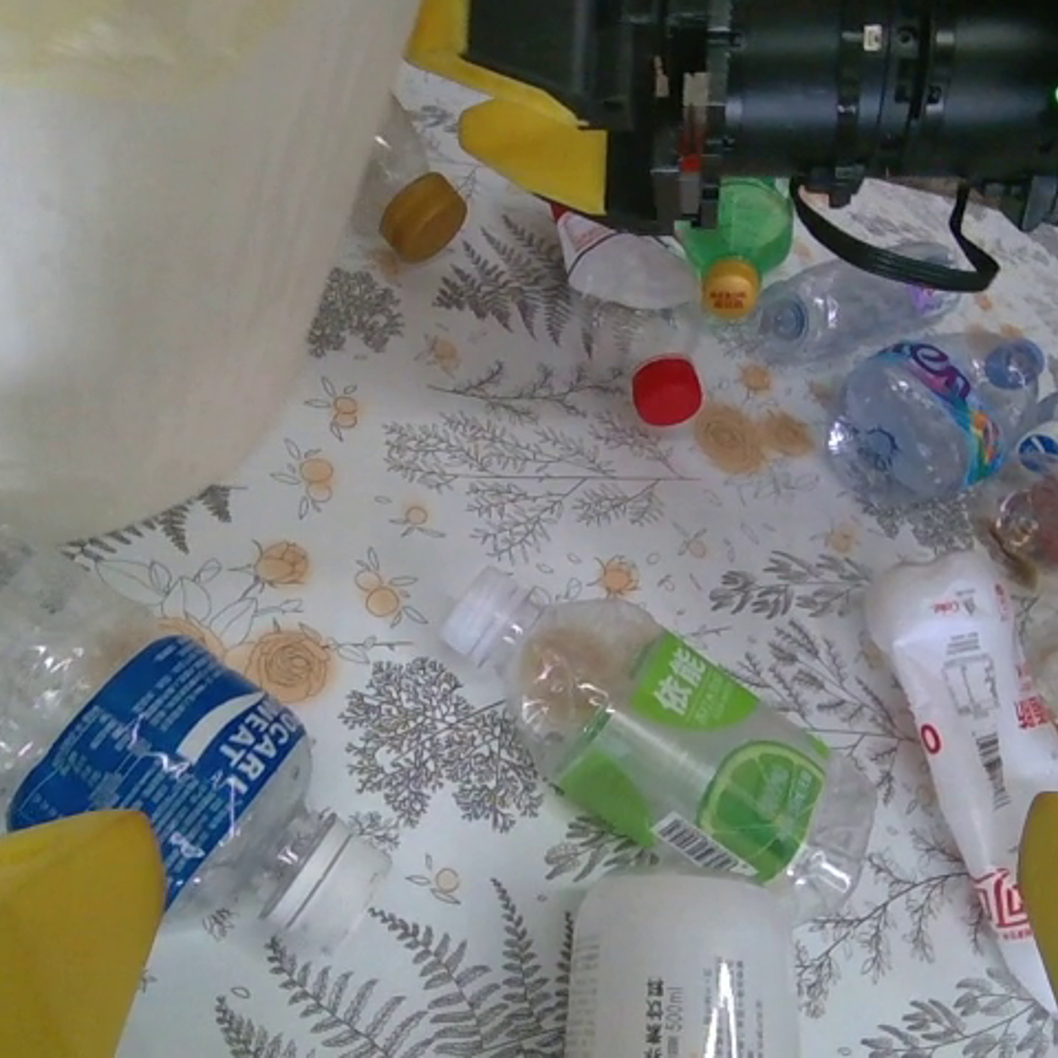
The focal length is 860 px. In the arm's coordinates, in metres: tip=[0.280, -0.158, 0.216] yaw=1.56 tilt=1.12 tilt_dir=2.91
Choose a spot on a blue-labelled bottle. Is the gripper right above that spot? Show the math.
Blue-labelled bottle: at (153, 759)
Going straight down, the gripper lands at: (303, 1028)
Offset right in the image ≈ -0.054 m
Offset up in the image ≈ 0.049 m
Image right, in the arm's axes = (cos(yaw), sin(yaw)) = (cos(1.56), sin(1.56)) = (0.011, 1.000)
Image up, in the arm's axes = (-sin(yaw), cos(yaw)) = (-1.000, 0.011)
Move = offset right × image right + offset up × image up = -0.054 × (0.011, 1.000) + 0.049 × (-1.000, 0.011) = (-0.050, -0.053) m
Goal = tip + move = (0.280, -0.158) + (-0.050, -0.053) = (0.230, -0.211) m
Distance to move = √((-0.050)² + (-0.053)²) = 0.073 m
Lined up (within 0.02 m)? 0.073 ≥ 0.02, so no
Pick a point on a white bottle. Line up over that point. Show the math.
White bottle: at (679, 970)
Going straight down, the gripper lands at: (303, 1028)
Offset right in the image ≈ 0.087 m
Offset up in the image ≈ 0.010 m
Image right, in the arm's axes = (cos(yaw), sin(yaw)) = (cos(1.56), sin(1.56)) = (0.011, 1.000)
Image up, in the arm's axes = (-sin(yaw), cos(yaw)) = (-1.000, 0.011)
Move = offset right × image right + offset up × image up = 0.087 × (0.011, 1.000) + 0.010 × (-1.000, 0.011) = (-0.009, 0.087) m
Goal = tip + move = (0.280, -0.158) + (-0.009, 0.087) = (0.271, -0.071) m
Distance to move = √((-0.009)² + 0.087²) = 0.087 m
Lined up already (within 0.02 m)? 0.087 ≥ 0.02, so no
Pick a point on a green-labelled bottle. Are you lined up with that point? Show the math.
Green-labelled bottle: at (679, 750)
Going straight down, the gripper lands at: (303, 1028)
Offset right in the image ≈ 0.098 m
Offset up in the image ≈ 0.076 m
Image right, in the arm's axes = (cos(yaw), sin(yaw)) = (cos(1.56), sin(1.56)) = (0.011, 1.000)
Image up, in the arm's axes = (-sin(yaw), cos(yaw)) = (-1.000, 0.011)
Move = offset right × image right + offset up × image up = 0.098 × (0.011, 1.000) + 0.076 × (-1.000, 0.011) = (-0.075, 0.099) m
Goal = tip + move = (0.280, -0.158) + (-0.075, 0.099) = (0.205, -0.059) m
Distance to move = √((-0.075)² + 0.099²) = 0.124 m
Lined up (within 0.02 m)? 0.124 ≥ 0.02, so no
